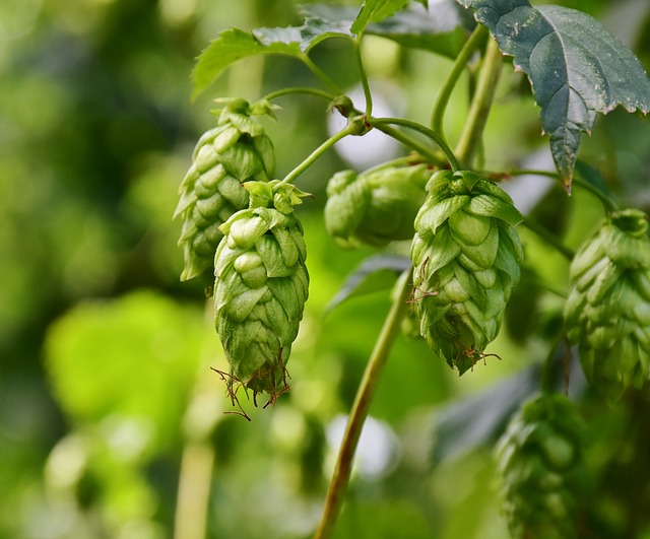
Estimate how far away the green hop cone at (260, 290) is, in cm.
45.2
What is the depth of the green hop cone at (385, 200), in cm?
50.0
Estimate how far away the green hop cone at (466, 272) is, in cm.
45.0
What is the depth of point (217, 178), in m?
0.473
